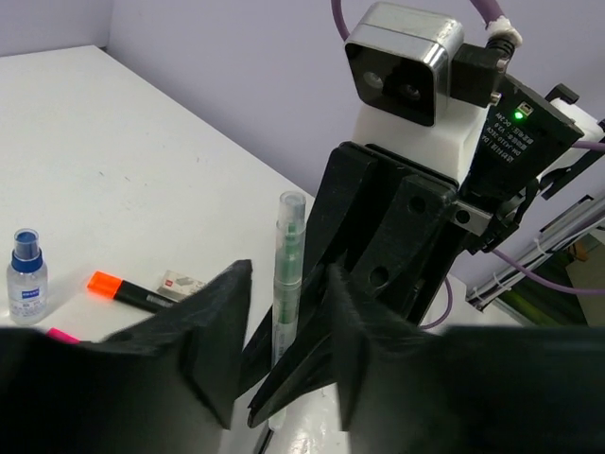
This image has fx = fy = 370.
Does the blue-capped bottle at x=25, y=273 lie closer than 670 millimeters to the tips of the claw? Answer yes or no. yes
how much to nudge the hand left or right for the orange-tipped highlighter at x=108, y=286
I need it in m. Probably 0.227 meters left.
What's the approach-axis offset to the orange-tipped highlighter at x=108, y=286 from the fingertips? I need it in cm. Approximately 14.4 centimeters.
